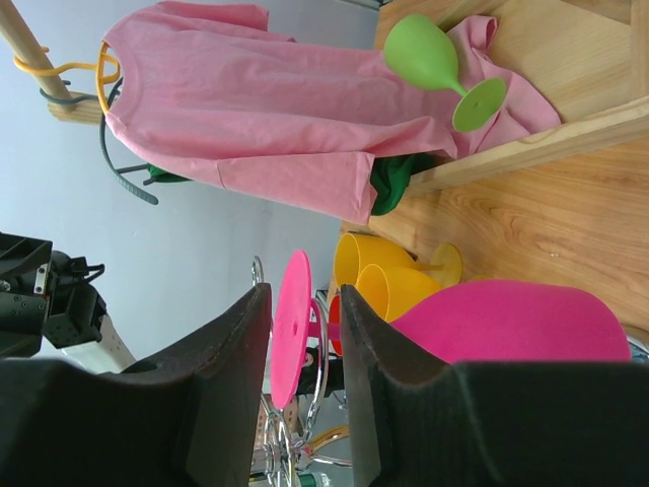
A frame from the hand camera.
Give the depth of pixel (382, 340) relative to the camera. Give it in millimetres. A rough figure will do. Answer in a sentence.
Its depth is about 90 mm.
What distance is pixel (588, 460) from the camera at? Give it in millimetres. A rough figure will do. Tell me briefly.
Maybe 29 mm.
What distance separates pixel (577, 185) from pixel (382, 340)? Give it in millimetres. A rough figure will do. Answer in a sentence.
It comes to 413 mm.
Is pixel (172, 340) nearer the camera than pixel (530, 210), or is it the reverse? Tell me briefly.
Pixel (530, 210), I think.
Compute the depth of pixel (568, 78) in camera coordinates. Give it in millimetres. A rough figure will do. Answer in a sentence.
Its depth is about 415 mm.
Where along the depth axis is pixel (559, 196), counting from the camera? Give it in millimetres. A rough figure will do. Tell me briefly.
426 mm, roughly.
